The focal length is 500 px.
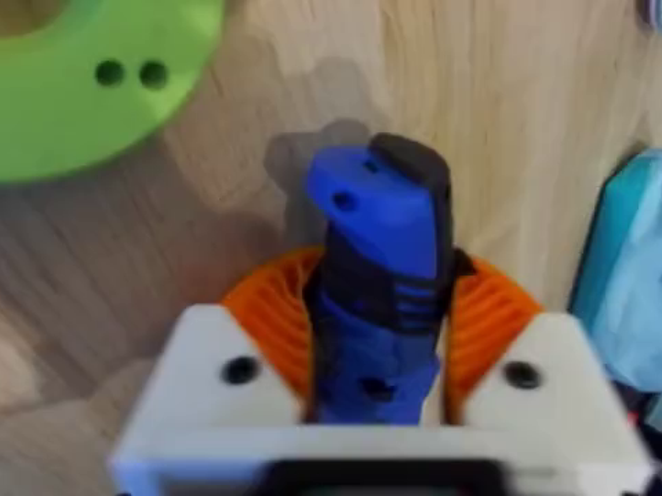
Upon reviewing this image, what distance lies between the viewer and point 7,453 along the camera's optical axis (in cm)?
15.4

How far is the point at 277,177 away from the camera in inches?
6.58

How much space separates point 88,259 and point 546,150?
23.8 cm

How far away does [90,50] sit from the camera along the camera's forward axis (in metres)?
0.10

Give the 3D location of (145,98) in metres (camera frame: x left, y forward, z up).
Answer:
(0.039, 0.110, 0.032)

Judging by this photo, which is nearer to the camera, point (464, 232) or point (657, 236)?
point (464, 232)

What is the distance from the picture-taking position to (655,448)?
1209mm

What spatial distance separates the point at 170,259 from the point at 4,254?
1.65 inches

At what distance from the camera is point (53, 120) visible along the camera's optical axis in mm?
101

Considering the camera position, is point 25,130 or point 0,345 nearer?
point 25,130

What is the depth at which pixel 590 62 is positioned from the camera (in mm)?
262

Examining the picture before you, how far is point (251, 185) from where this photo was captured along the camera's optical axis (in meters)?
0.16

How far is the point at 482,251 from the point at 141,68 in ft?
0.71

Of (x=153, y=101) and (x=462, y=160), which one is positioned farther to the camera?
(x=462, y=160)

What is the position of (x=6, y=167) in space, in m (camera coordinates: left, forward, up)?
(0.061, 0.100, 0.015)

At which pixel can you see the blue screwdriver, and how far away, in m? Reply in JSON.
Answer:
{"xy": [377, 234], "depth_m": 0.153}

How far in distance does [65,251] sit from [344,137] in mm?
93

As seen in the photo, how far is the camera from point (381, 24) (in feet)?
0.54
